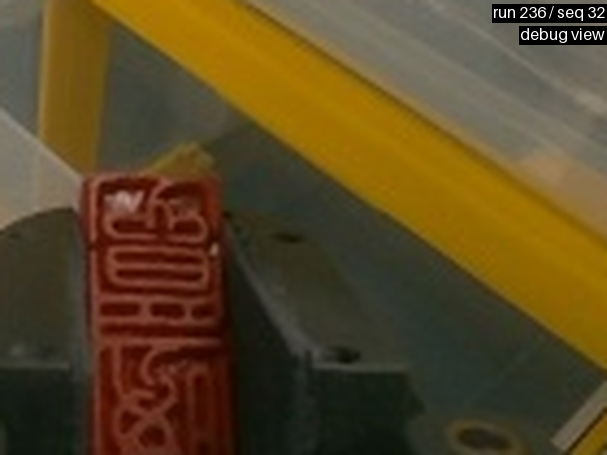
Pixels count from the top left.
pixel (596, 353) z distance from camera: 13 cm
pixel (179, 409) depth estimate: 9 cm
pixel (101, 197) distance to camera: 11 cm
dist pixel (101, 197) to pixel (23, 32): 8 cm
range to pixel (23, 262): 9 cm
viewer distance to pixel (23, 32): 18 cm
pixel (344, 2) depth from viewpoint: 14 cm
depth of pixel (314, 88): 15 cm
